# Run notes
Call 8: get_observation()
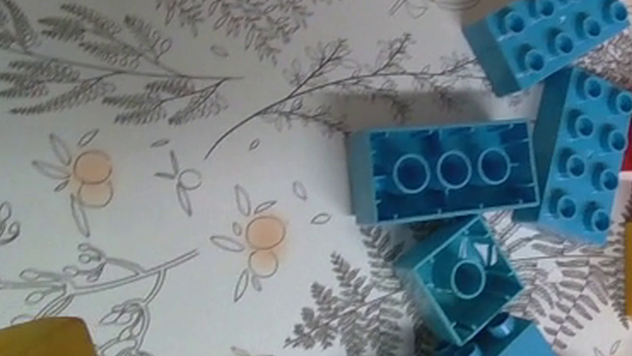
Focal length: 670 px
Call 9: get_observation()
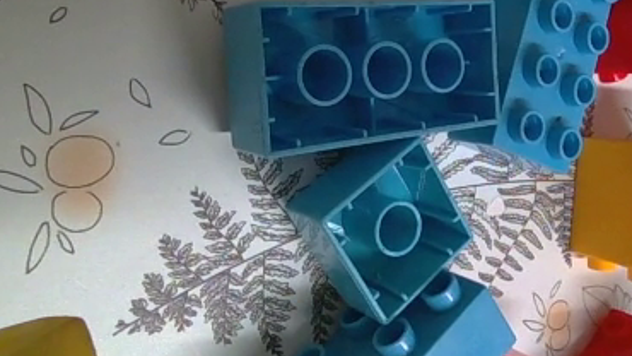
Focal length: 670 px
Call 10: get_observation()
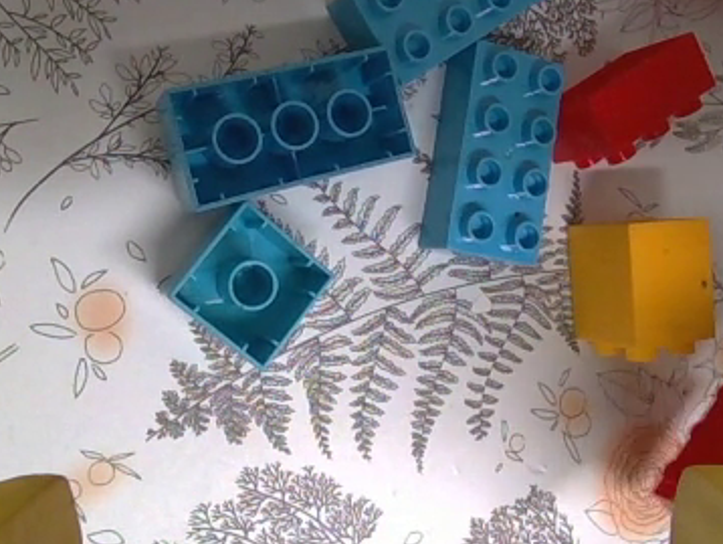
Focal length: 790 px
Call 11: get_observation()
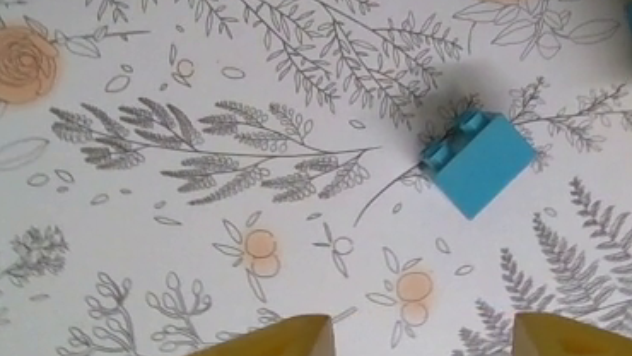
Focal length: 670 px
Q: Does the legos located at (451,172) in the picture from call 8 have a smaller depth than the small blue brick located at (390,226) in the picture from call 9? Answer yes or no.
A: No.
